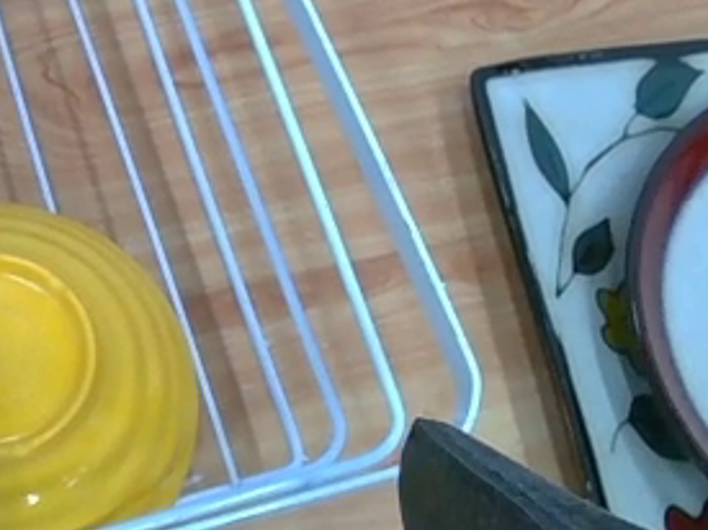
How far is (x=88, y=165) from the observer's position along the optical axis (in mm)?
386

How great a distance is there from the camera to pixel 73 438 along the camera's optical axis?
28.0 cm

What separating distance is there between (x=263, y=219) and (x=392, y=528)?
4.24 inches

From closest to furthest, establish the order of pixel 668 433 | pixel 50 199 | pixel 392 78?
pixel 50 199, pixel 668 433, pixel 392 78

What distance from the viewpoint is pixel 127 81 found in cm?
40.3

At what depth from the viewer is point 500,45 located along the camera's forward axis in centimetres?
45.6

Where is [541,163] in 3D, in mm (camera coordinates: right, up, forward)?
(63, 35, 420)

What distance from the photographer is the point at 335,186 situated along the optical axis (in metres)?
0.411

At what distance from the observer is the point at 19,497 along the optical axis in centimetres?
27.5

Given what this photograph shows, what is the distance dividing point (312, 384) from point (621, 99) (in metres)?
0.160

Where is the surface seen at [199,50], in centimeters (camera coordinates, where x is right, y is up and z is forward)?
(-5.5, 7.5, 39.2)

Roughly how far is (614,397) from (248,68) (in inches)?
6.76

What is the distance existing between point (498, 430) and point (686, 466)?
5.9 cm

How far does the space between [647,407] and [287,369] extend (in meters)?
0.119

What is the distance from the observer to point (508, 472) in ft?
0.418

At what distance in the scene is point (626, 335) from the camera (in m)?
0.404

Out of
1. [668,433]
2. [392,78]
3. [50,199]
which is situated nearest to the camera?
[50,199]

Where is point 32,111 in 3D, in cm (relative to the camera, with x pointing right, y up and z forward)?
(-11.4, 5.5, 38.7)

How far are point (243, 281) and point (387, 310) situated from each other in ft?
0.176

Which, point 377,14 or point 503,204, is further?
point 377,14

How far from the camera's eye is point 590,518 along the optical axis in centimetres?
11.6

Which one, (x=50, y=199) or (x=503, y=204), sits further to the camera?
(x=503, y=204)
